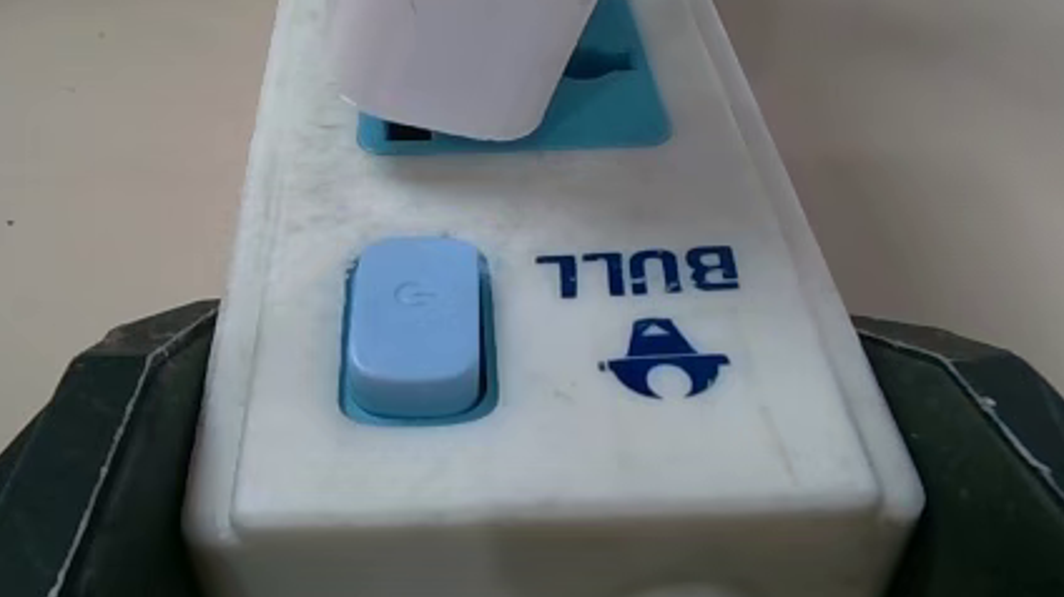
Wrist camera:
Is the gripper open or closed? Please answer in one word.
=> Open
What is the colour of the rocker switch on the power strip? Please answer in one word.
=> Blue
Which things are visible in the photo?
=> A power strip with a rocker switch, a pale object over its socket, and two gripper fingers are visible.
